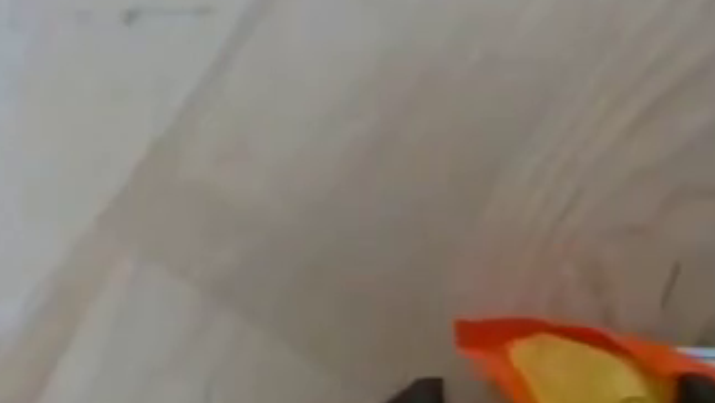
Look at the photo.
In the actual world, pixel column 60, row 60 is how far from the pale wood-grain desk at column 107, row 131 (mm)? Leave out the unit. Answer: 12
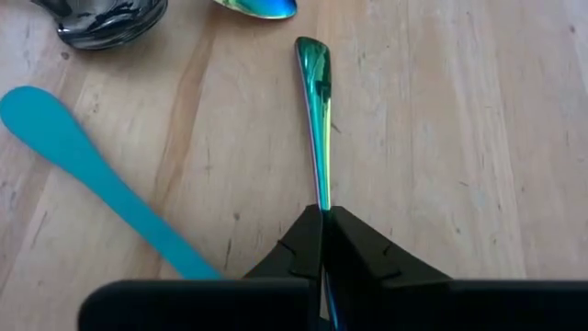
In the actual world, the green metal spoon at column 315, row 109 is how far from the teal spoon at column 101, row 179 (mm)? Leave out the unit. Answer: 70
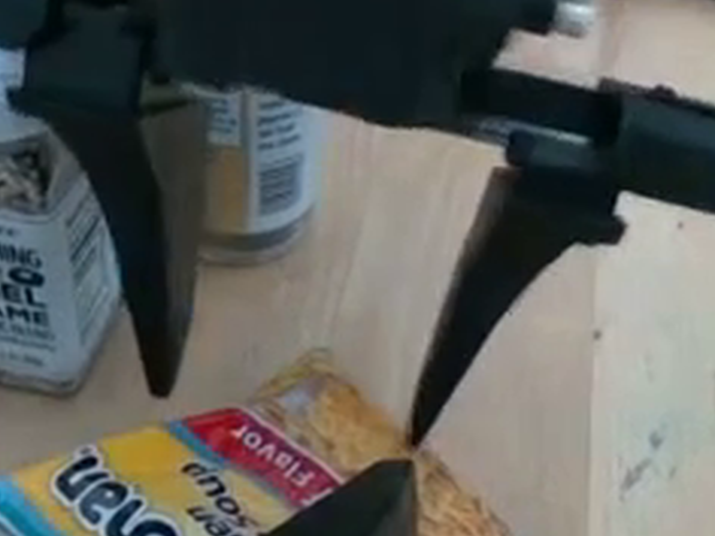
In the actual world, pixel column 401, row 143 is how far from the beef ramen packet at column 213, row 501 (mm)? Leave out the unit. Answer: 221
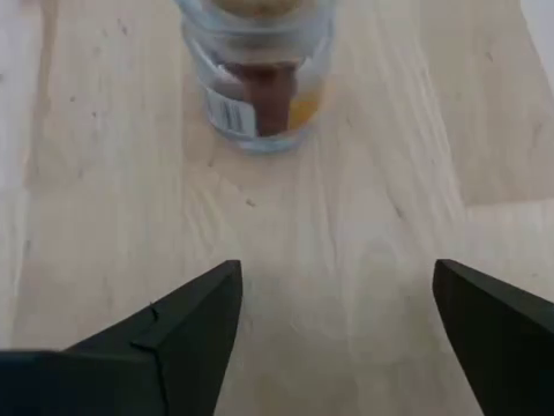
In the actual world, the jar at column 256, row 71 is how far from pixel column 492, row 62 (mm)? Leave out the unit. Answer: 107
